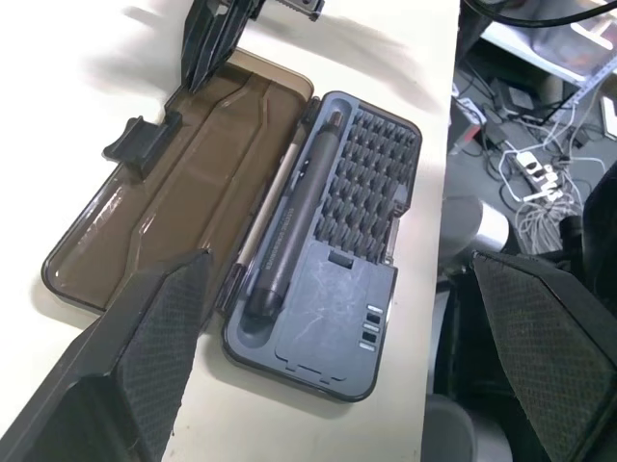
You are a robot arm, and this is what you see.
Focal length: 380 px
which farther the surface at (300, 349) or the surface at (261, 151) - the surface at (261, 151)
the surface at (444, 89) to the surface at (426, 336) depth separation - 11.6 centimeters
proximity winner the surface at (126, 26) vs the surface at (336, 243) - the surface at (336, 243)
